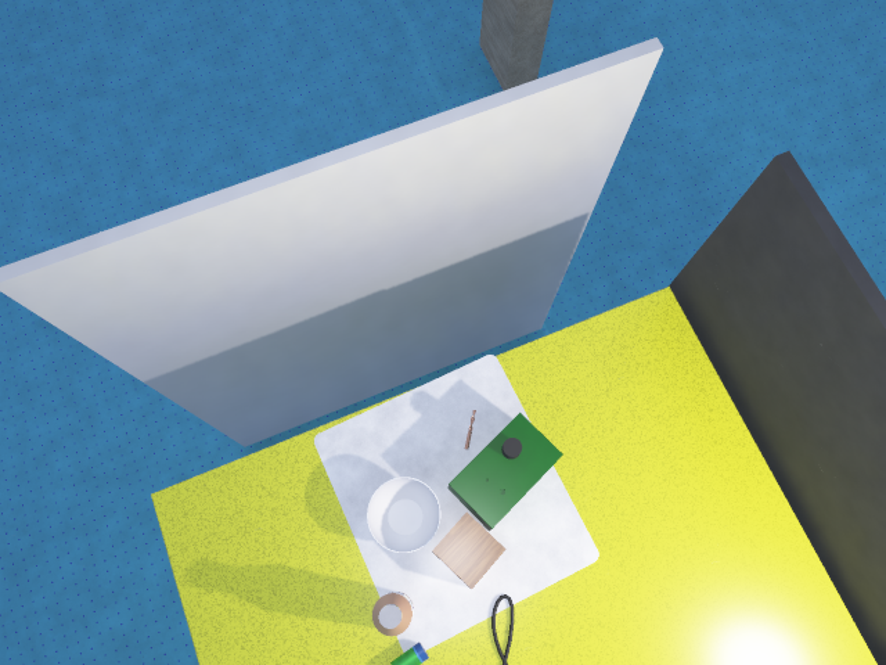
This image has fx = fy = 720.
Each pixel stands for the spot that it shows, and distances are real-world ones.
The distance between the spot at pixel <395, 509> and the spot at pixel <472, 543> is 143 mm.
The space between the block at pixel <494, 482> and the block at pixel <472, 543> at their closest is 7 mm.
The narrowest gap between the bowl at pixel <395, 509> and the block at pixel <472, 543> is 11 mm.
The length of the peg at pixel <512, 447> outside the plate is 26 mm.
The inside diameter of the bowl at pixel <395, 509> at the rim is 106 mm.
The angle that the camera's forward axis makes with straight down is 18°.
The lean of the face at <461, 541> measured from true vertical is 90°.
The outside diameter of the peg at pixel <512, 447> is 28 mm.
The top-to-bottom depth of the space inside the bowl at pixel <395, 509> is 53 mm.
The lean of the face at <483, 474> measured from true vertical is 89°.
